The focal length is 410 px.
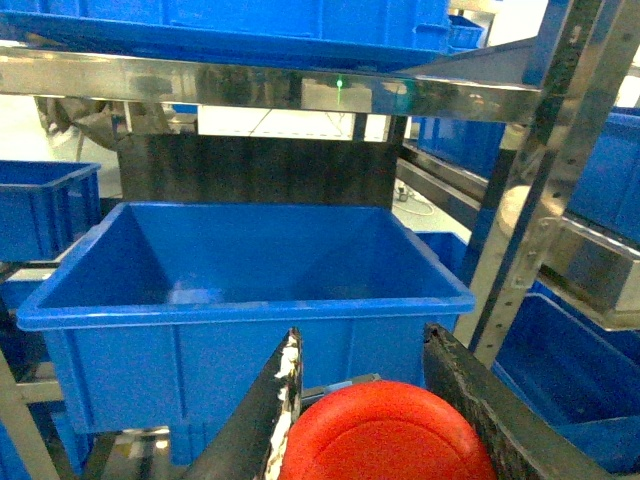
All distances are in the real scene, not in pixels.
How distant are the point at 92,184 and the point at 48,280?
27.43 inches

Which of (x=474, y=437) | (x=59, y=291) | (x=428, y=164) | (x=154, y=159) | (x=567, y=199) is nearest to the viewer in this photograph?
(x=474, y=437)

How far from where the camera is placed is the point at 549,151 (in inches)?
21.22

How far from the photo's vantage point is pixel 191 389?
435 millimetres

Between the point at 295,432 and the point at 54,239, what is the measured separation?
971 mm

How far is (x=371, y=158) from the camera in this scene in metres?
0.728

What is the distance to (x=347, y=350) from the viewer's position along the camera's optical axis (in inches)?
17.82

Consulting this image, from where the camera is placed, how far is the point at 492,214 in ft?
1.734

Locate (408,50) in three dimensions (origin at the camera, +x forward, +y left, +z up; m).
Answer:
(0.378, -0.075, 0.188)

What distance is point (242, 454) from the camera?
0.201 feet

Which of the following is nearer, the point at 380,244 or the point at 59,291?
the point at 59,291

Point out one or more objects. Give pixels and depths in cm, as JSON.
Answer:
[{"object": "round red-capped button", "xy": [385, 444], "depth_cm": 7.1}]

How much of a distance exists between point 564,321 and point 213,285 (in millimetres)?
890

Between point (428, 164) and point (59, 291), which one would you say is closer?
point (59, 291)

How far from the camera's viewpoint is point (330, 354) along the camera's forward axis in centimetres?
45.1

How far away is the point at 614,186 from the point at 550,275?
169 mm

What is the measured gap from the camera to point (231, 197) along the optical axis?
702 mm

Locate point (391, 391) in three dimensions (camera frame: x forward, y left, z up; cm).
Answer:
(7.5, -1.2, -2.7)
